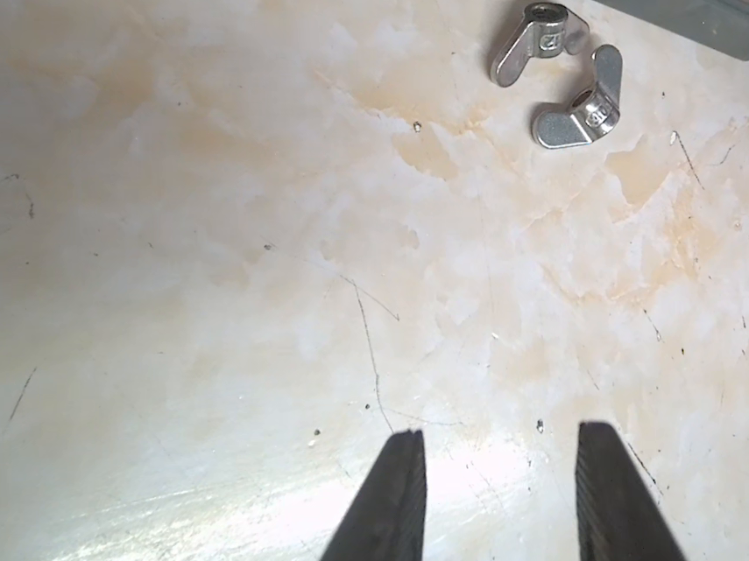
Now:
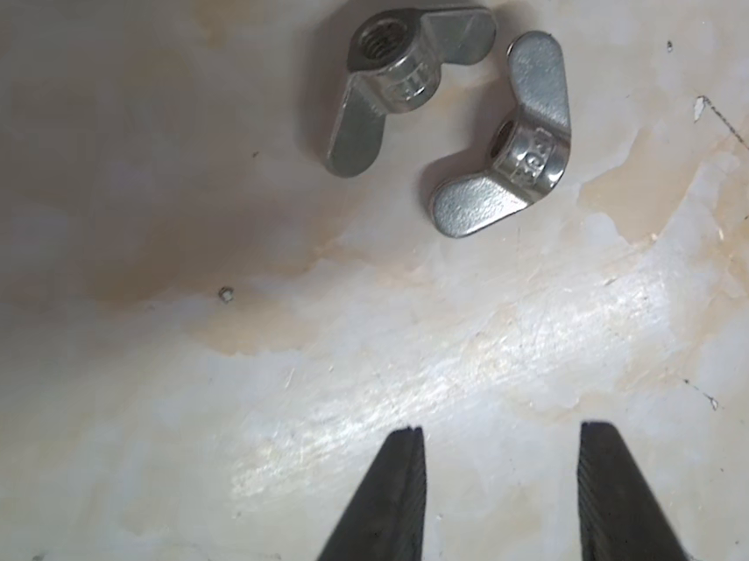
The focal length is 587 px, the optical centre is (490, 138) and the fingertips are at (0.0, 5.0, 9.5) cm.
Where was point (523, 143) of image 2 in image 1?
[595, 102]
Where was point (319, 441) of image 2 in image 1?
[441, 247]
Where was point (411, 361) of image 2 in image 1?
[501, 219]
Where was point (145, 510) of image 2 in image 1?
[335, 244]
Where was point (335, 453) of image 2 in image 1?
[448, 259]
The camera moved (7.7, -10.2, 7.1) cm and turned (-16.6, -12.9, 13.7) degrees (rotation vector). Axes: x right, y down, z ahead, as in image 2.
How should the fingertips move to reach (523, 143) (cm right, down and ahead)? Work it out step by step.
Same point in image 1: (595, 102)
Lens distortion: small
Without the rotation = (595, 102) rotated by (16.6, 12.9, -13.7) degrees = (717, -131)
Shift in y = -131 - 143 = -274 px
Pixels from centre = -131 - 138 = -269 px
Depth = (focal length * move down - pixels from centre * move ahead) / shift = (587 * (-10.2) - (-269) * 7.1) / (-274) = (-5987.4 - (-1909.9)) / (-274) = -4077.5 / (-274) = 14.9 cm
Right of the camera = (x - centre x) * depth / focal length = (523 - 490) * 14.9 / 587 = 0.8 cm
Down from the camera = (y - centre y) * depth / focal length = (143 - 138) * 14.9 / 587 = 0.1 cm
Offset = (right, down, depth) - fingertips = (0.8, 0.1, 14.9) - (0.0, 5.0, 9.5) = (0.8, -4.9, 5.4) cm
Between the fingers? no
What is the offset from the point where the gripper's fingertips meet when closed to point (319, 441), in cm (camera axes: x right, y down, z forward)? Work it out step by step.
Same point in image 1: (441, 247)
Lens distortion: small
Without the rotation = (441, 247) rotated by (16.6, 12.9, -13.7) degrees = (580, 69)
Shift in y = 69 - 441 = -372 px
Pixels from centre = 69 - 138 = -69 px
Depth = (focal length * move down - pixels from centre * move ahead) / shift = (587 * (-10.2) - (-69) * 7.1) / (-372) = (-5987.4 - (-489.9)) / (-372) = -5497.5 / (-372) = 14.8 cm
Right of the camera ≈ -4.3 cm
Down from the camera ≈ 7.2 cm
Offset = (right, down, depth) - fingertips = (-4.3, 7.2, 14.8) - (0.0, 5.0, 9.5) = (-4.3, 2.2, 5.3) cm
Between the fingers? no
